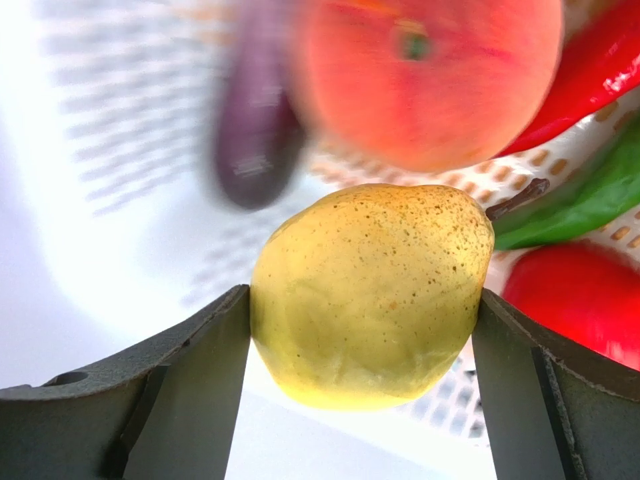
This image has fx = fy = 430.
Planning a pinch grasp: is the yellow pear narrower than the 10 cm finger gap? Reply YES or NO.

YES.

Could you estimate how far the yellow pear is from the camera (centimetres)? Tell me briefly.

It's roughly 11.7 cm from the lens.

